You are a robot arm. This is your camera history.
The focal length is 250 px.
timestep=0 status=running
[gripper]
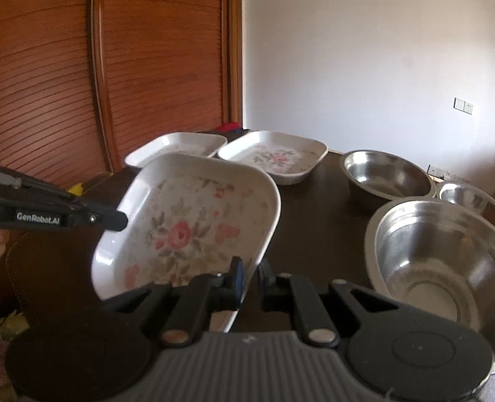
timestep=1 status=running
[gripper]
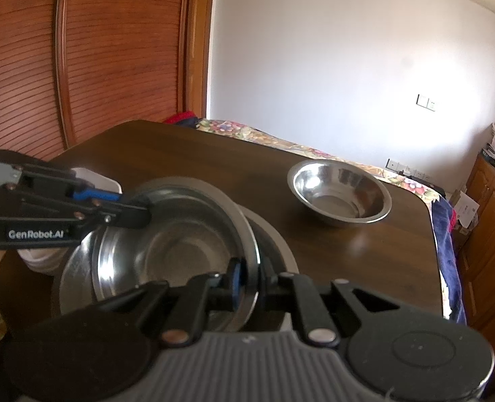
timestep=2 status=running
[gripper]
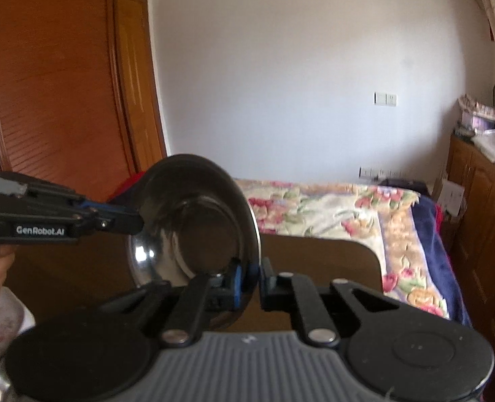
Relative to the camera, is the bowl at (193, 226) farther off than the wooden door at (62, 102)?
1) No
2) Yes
1)
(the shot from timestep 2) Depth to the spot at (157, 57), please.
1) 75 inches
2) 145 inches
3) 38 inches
1)
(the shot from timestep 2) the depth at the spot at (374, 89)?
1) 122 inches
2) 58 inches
2)
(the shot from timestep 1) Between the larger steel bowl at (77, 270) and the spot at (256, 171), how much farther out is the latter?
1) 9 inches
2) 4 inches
1)
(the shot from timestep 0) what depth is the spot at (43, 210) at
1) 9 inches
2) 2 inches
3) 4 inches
3)
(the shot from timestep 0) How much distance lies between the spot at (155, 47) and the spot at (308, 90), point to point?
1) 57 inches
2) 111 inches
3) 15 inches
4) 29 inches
1)
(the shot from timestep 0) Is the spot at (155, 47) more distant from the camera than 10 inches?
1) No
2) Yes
2)
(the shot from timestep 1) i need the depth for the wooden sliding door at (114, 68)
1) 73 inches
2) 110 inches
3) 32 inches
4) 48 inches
3)
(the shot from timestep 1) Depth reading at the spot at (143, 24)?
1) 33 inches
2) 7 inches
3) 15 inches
1)
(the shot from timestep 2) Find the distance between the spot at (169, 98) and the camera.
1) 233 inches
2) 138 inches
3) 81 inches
3)
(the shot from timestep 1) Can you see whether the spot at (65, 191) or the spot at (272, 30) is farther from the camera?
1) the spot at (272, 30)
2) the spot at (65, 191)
1)
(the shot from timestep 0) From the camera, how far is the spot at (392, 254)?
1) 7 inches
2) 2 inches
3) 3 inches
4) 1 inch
1)
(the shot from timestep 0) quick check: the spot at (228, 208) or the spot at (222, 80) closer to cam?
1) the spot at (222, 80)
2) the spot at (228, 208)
2)
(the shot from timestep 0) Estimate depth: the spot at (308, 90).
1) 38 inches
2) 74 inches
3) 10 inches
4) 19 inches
2)
